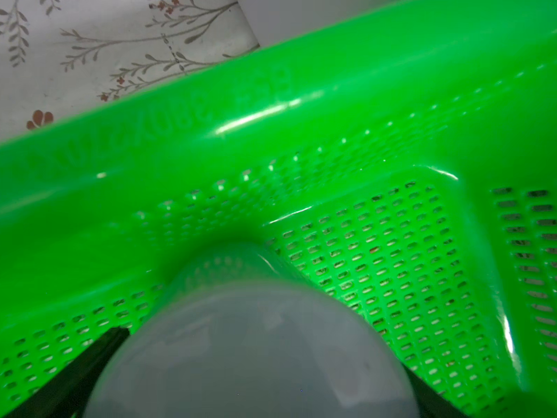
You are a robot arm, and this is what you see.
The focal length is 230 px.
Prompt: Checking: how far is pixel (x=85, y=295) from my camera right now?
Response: About 115 millimetres from the camera.

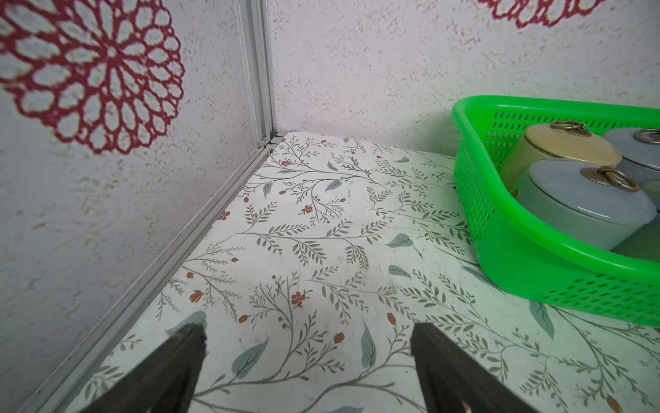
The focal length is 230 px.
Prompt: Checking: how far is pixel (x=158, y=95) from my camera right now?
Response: About 265 millimetres from the camera.

